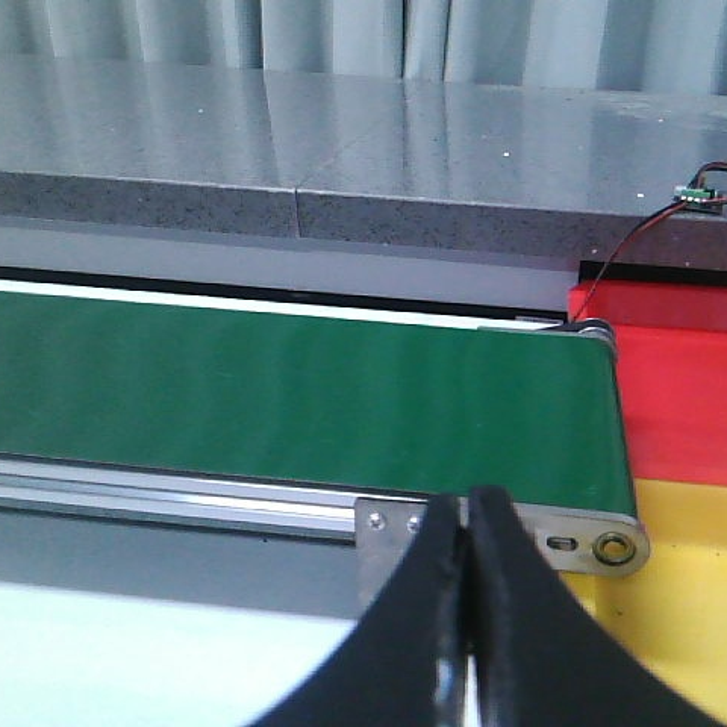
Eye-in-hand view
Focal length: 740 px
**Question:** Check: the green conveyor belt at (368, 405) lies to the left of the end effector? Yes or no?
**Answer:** yes

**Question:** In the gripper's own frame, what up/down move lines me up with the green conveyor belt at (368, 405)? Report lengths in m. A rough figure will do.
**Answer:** 0.08 m down

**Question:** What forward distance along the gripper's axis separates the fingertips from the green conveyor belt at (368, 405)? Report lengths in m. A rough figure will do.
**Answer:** 0.22 m

